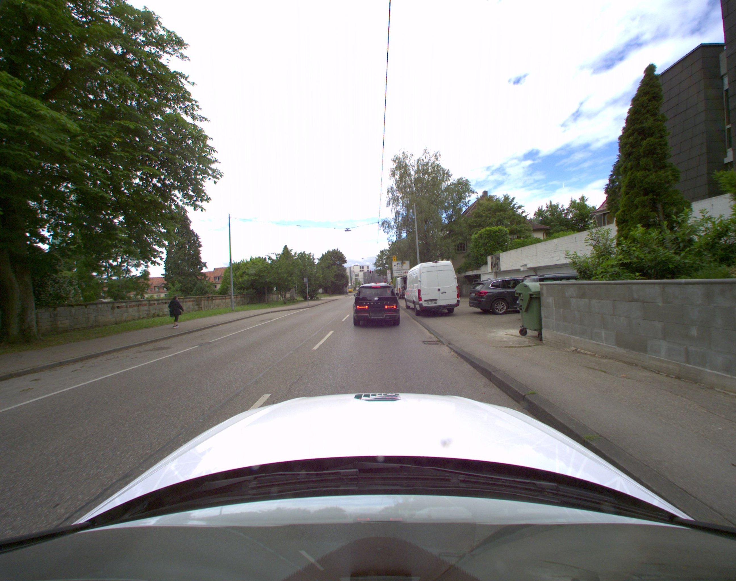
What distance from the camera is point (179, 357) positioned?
721 centimetres

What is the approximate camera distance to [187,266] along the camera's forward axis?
53.3m

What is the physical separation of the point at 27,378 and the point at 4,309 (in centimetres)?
859

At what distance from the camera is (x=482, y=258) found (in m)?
23.9

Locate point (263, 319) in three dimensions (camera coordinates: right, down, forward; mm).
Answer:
(-7043, 1897, 17623)

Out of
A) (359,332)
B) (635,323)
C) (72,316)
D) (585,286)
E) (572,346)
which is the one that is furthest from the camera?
(72,316)

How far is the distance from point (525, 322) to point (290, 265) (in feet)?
93.7

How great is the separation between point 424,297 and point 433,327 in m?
3.14

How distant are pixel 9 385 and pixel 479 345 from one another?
10102 mm

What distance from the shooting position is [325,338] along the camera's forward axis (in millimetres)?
8418

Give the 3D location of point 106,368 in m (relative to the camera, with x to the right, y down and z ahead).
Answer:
(-6.53, 1.92, 6.73)

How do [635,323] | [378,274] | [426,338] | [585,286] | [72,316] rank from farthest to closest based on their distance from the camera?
1. [378,274]
2. [72,316]
3. [426,338]
4. [585,286]
5. [635,323]

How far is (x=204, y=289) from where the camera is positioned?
3722cm

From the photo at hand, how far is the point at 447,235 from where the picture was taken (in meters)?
32.9

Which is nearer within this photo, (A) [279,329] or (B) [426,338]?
(B) [426,338]

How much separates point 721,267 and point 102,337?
18.7 meters

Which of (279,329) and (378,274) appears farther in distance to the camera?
(378,274)

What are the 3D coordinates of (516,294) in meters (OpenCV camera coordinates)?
(3.95, 0.15, 7.59)

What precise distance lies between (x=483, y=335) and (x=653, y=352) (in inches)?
158

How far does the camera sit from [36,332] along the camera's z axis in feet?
33.7

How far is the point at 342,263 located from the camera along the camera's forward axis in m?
68.3

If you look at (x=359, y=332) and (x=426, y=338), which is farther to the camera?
(x=359, y=332)

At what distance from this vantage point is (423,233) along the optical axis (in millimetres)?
26307
